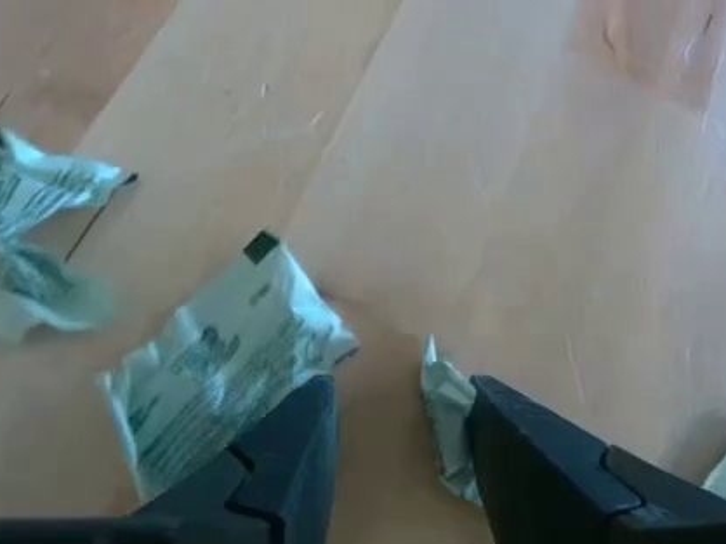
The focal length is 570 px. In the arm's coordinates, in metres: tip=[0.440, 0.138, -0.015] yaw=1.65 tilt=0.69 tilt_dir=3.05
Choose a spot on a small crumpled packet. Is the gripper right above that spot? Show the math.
Small crumpled packet: pixel (448, 419)
Where the gripper would land: (410, 408)
Gap right in the picture ≈ 0.007 m
Gap up in the picture ≈ -0.003 m
Picture right, in the arm's axes = (cos(yaw), sin(yaw)) = (cos(1.65), sin(1.65)) = (-0.079, 0.997)
Picture up, in the arm's axes = (-sin(yaw), cos(yaw)) = (-0.997, -0.079)
Move = gap right × picture right + gap up × picture up = 0.007 × (-0.079, 0.997) + (-0.003) × (-0.997, -0.079) = (0.002, 0.007) m
Target = tip + move = (0.440, 0.138) + (0.002, 0.007) = (0.442, 0.145) m
Length of the move = √(0.002² + 0.007²) = 0.007 m
Lined up (within 0.02 m)? 0.007 < 0.02, so yes
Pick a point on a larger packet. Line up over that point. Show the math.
Larger packet: pixel (216, 376)
Where the gripper would land: (410, 408)
Gap right in the picture ≈ -0.037 m
Gap up in the picture ≈ 0.004 m
Picture right, in the arm's axes = (cos(yaw), sin(yaw)) = (cos(1.65), sin(1.65)) = (-0.079, 0.997)
Picture up, in the arm's axes = (-sin(yaw), cos(yaw)) = (-0.997, -0.079)
Move = gap right × picture right + gap up × picture up = -0.037 × (-0.079, 0.997) + 0.004 × (-0.997, -0.079) = (-0.001, -0.037) m
Target = tip + move = (0.440, 0.138) + (-0.001, -0.037) = (0.439, 0.101) m
Length of the move = √((-0.001)² + (-0.037)²) = 0.037 m
Lined up already (within 0.02 m)? 0.037 ≥ 0.02, so no
